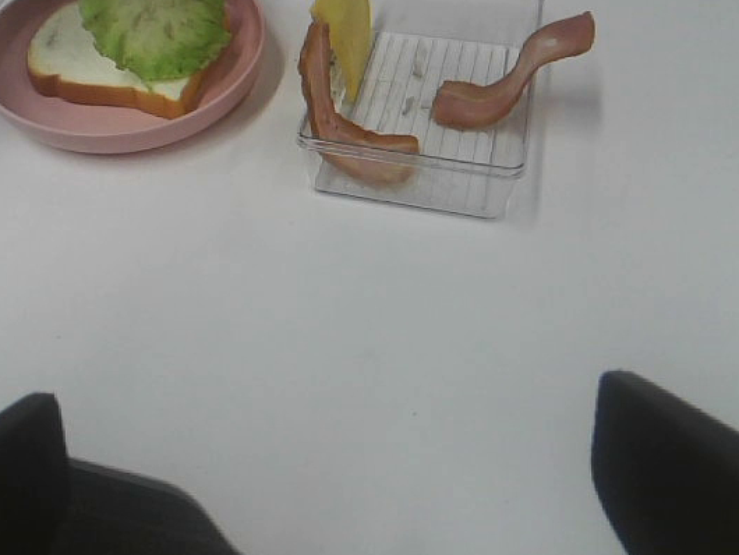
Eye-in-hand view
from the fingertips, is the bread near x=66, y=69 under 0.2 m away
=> no
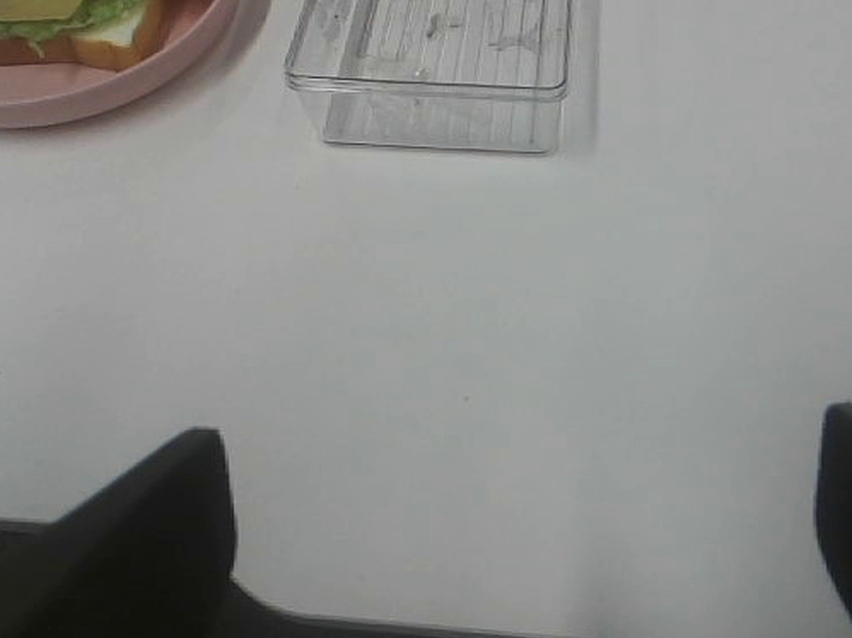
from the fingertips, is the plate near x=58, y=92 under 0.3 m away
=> no
